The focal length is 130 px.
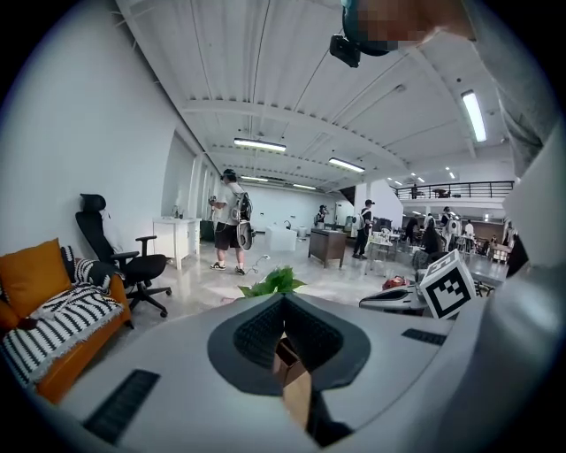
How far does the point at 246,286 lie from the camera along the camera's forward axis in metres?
1.708

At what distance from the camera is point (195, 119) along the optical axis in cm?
201.9

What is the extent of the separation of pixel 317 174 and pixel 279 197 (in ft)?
5.771

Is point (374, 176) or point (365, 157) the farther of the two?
point (374, 176)

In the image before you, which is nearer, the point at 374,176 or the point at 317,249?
the point at 317,249

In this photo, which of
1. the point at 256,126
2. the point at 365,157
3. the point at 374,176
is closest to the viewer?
the point at 256,126

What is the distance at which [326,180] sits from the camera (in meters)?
5.035

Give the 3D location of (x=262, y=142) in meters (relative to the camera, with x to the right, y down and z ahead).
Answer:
(-0.421, -1.900, 2.638)

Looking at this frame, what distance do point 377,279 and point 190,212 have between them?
4.741m

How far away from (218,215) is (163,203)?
1293mm

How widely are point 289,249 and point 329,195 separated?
9.017ft

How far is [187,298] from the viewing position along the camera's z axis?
47.27 inches

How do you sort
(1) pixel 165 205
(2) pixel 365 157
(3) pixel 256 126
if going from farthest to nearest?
(2) pixel 365 157 → (3) pixel 256 126 → (1) pixel 165 205

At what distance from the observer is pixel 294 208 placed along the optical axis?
493.4cm

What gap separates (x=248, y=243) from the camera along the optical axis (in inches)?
79.62

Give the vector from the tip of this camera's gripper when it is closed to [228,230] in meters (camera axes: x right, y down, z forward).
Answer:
(-0.798, -0.028, 1.816)

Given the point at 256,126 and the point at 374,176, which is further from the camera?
the point at 374,176

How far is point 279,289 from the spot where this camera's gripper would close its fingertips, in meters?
0.413

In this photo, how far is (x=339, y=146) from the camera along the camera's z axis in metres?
2.927

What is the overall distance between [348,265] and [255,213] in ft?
11.506

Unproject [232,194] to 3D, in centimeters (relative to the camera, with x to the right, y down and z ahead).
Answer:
(-71.0, -50.1, 183.3)

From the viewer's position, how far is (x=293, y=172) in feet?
15.868

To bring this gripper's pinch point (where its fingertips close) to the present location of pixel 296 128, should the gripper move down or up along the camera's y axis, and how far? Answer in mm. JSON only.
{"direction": "up", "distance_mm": 2208}

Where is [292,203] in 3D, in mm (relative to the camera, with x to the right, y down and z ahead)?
(408, -963, 4914)

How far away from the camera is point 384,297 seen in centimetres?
21.3

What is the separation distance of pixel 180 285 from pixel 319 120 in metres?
3.492

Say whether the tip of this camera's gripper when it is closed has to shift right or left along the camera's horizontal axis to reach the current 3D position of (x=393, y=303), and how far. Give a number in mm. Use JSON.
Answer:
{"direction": "right", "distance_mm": 178}
